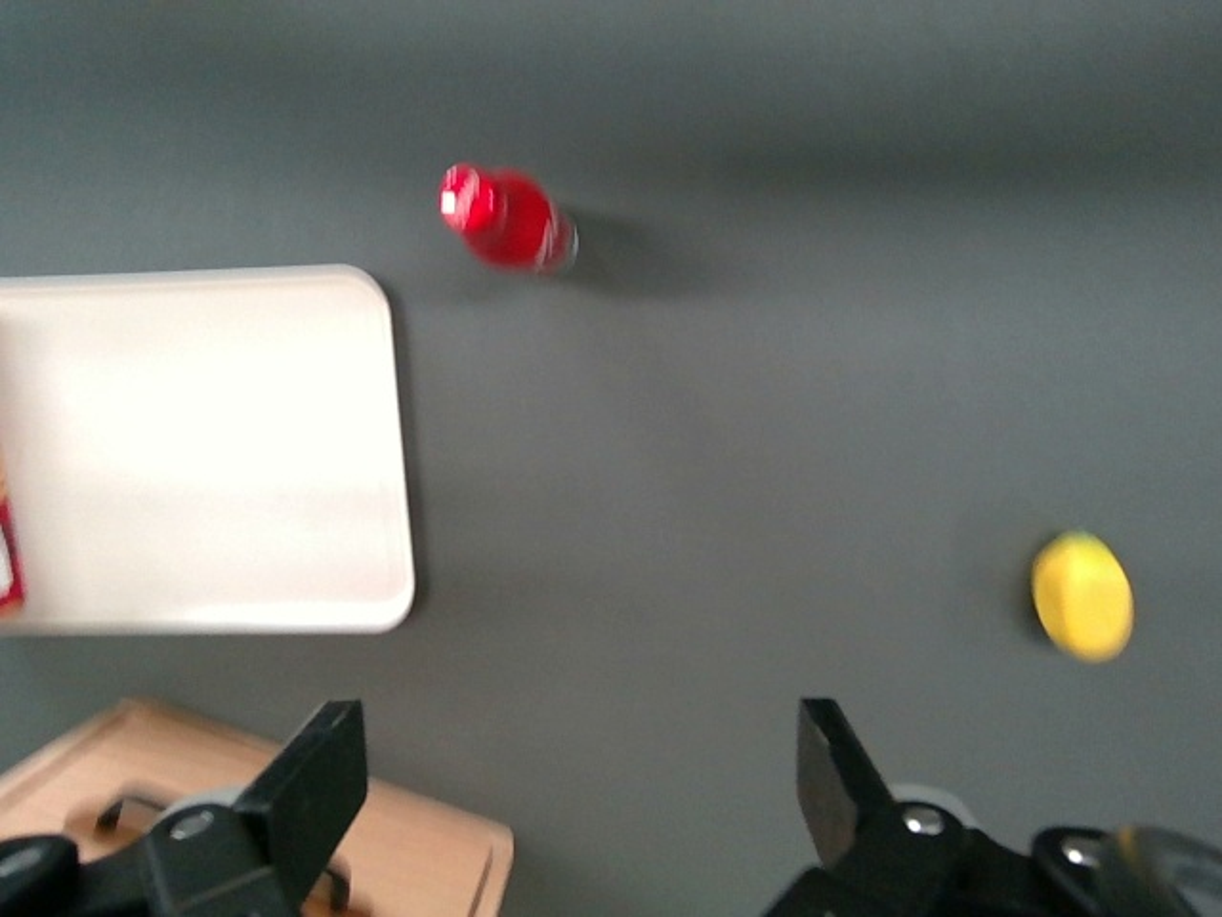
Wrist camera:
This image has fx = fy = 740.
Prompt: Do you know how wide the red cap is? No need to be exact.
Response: About 1 inch across.

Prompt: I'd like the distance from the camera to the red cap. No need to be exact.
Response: Close to 13 inches.

